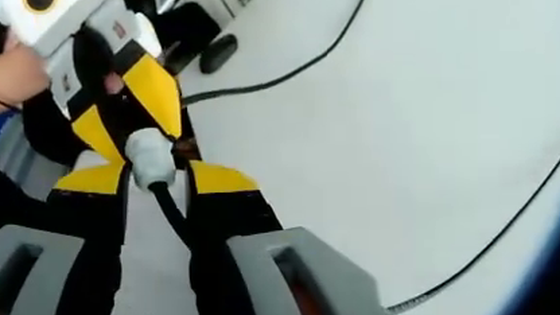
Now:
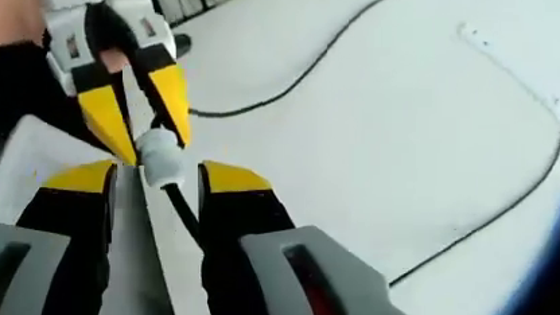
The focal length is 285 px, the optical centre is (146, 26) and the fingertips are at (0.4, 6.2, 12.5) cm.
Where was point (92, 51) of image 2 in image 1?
[80, 80]
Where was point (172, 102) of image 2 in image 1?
[152, 100]
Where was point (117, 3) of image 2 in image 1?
[92, 20]
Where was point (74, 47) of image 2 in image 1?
[67, 82]
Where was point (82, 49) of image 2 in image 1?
[72, 80]
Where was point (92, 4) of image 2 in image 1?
[75, 34]
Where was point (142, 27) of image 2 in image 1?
[114, 33]
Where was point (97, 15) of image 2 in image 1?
[83, 41]
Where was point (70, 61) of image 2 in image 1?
[65, 95]
